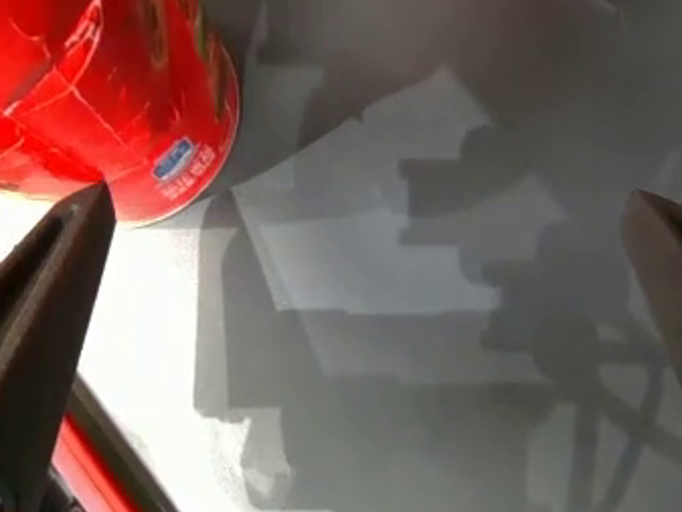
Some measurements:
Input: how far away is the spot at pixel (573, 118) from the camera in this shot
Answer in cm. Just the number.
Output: 21
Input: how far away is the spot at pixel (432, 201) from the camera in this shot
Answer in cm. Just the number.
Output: 20
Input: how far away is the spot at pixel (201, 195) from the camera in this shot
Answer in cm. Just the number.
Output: 20
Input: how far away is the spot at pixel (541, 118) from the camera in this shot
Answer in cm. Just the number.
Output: 21
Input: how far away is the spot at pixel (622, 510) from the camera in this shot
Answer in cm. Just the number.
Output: 20
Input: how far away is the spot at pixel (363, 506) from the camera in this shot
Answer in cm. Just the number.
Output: 19
